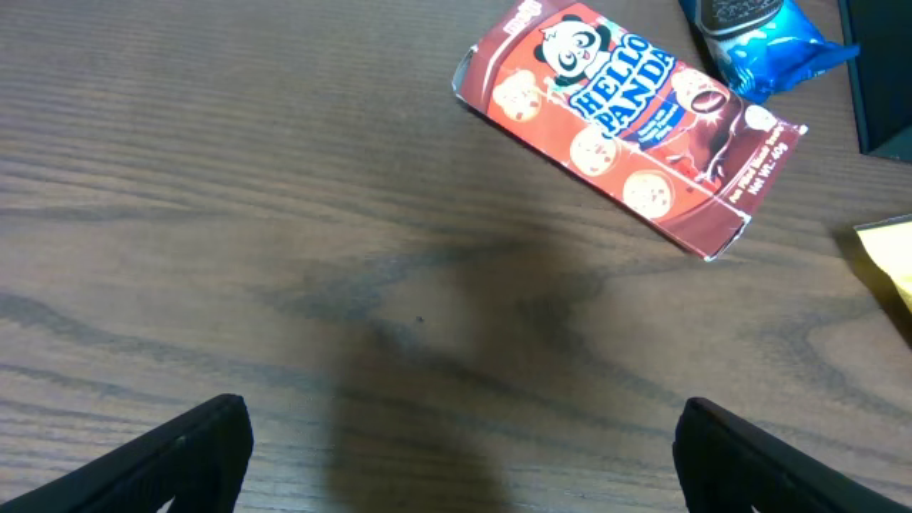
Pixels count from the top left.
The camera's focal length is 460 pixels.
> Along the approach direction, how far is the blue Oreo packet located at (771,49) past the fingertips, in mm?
175
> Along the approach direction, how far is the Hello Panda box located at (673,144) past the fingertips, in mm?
126
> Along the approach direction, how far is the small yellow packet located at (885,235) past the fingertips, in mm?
122
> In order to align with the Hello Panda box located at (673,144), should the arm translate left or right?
right
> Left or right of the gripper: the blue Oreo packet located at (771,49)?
right
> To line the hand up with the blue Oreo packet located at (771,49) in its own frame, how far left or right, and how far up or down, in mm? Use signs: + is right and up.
[152, 65]
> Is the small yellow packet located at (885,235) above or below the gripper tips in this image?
above
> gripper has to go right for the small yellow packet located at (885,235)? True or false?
true
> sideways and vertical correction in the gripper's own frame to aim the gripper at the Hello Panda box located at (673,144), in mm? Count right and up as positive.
[91, 29]
